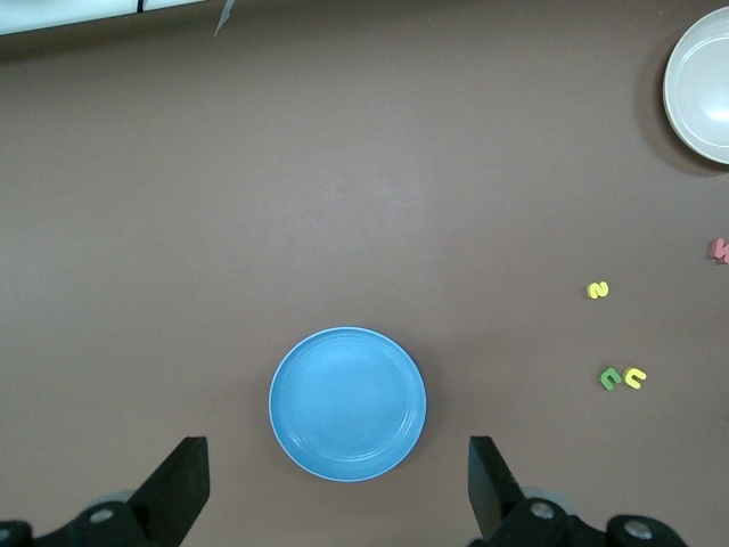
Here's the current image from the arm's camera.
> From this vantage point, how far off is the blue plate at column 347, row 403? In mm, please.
Roughly 571 millimeters from the viewpoint.
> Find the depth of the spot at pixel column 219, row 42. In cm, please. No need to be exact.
Approximately 56 centimeters.
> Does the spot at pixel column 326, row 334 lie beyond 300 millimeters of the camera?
yes
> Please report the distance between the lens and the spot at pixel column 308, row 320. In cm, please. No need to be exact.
Roughly 57 centimeters.
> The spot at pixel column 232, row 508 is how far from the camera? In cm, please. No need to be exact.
58 centimeters from the camera.
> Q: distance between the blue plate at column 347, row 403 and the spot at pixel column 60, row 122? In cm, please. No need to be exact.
I get 52 centimeters.
